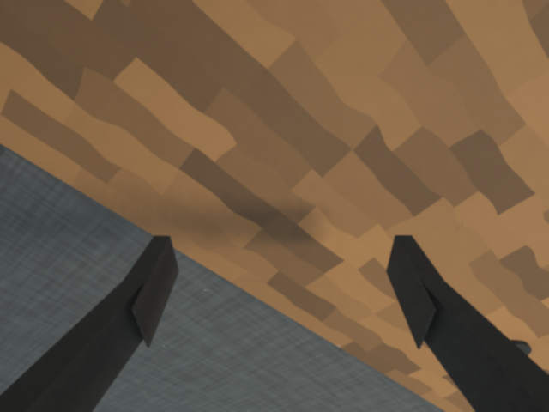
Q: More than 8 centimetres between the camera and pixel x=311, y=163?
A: yes
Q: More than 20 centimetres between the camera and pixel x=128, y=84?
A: no
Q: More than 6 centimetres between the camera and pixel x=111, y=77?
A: yes
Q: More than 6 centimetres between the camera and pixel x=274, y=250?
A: yes
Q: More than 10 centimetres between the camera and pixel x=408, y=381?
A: yes
